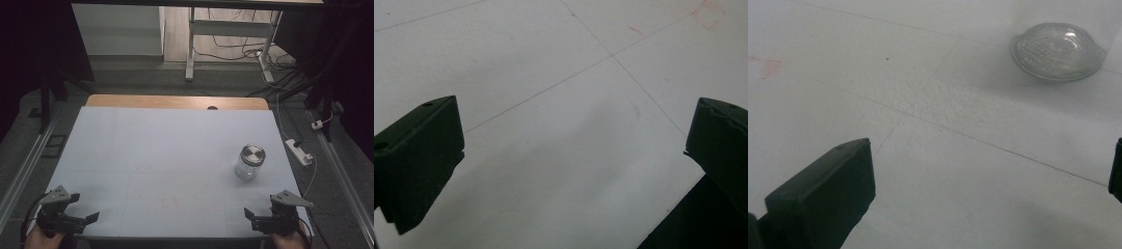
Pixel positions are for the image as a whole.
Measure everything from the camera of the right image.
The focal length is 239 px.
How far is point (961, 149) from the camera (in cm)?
15.9
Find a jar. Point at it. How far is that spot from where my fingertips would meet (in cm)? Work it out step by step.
Where the fingertips would meet: pixel (988, 145), depth ≈ 11.2 cm
Jar: pixel (1057, 51), depth ≈ 19.7 cm
Ahead = object depth - fingertip depth = 19.7 - 11.2 = 8.5 cm
Right of the fingertips ≈ 6.5 cm
Down from the fingertips ≈ -7.2 cm
Total distance = √(ahead² + right² + down²) = √(8.5² + 6.5² + (-7.2)²) = 12.9 cm
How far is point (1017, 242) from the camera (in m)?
0.127
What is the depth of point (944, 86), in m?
0.191
